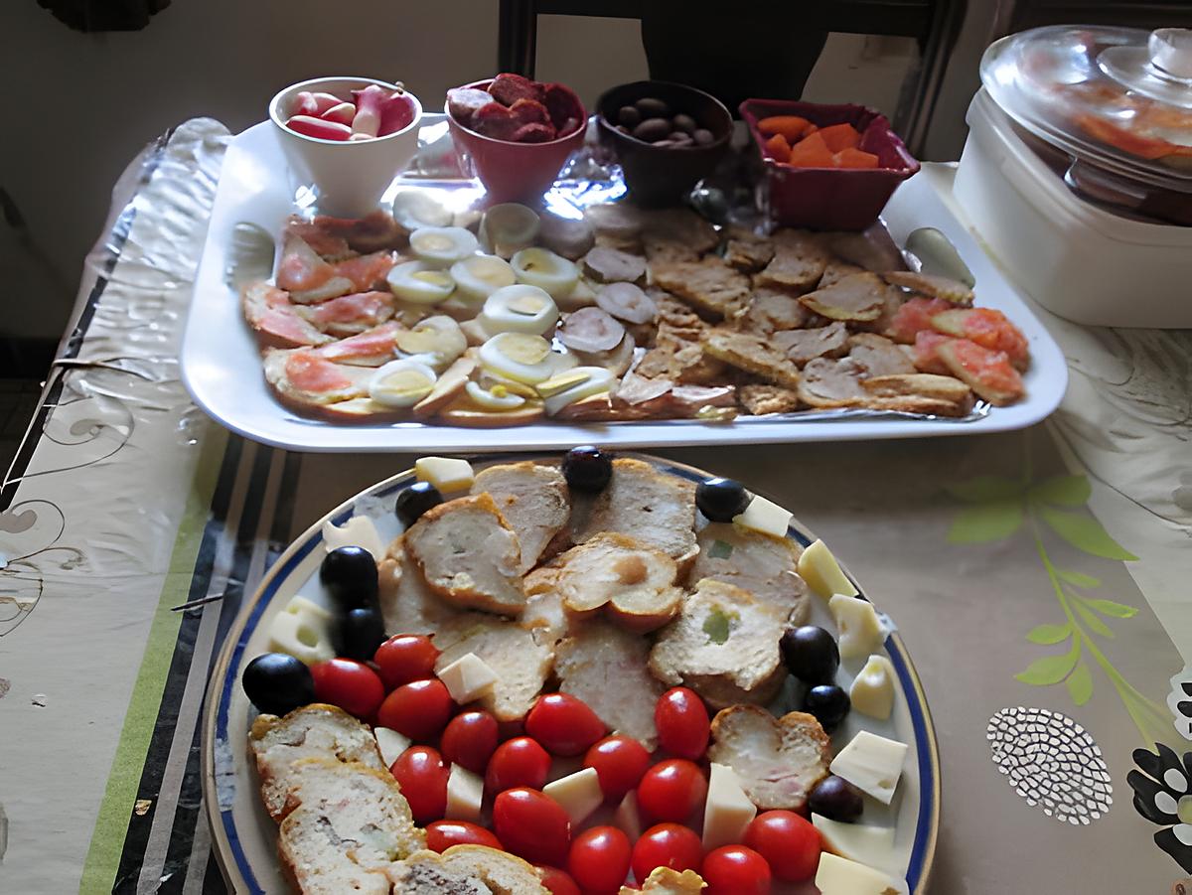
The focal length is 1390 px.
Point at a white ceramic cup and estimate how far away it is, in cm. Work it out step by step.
Location: (344, 160)
Endpoints: (272, 99), (388, 184)
Apparent size = sqrt((388 - 272)^2 + (184 - 99)^2) = 144 px
Physical size ≈ 8.3 cm
Distance from the camera = focal length * physical size / apparent size = 1390 * 8.3 / 144 = 80.1 cm
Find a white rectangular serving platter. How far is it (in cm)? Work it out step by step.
Location: (276, 425)
Endpoints: (187, 330), (1063, 377)
Apparent size = sqrt((1063 - 187)^2 + (377 - 330)^2) = 877 px
Physical size ≈ 44.5 cm
Distance from the camera = focal length * physical size / apparent size = 1390 * 44.5 / 877 = 70.5 cm
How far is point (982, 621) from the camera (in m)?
0.643
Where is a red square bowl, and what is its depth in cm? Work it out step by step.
Location: (832, 183)
Endpoints: (758, 149), (896, 185)
Apparent size = sqrt((896 - 758)^2 + (185 - 149)^2) = 143 px
Physical size ≈ 8.5 cm
Distance from the camera = focal length * physical size / apparent size = 1390 * 8.5 / 143 = 82.6 cm
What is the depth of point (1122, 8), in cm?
103.3
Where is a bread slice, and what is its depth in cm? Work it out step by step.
Location: (613, 582)
Endpoints: (528, 574), (681, 592)
Apparent size = sqrt((681 - 528)^2 + (592 - 574)^2) = 154 px
Physical size ≈ 6.8 cm
Distance from the camera = focal length * physical size / apparent size = 1390 * 6.8 / 154 = 61.4 cm
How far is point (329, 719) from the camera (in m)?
0.556
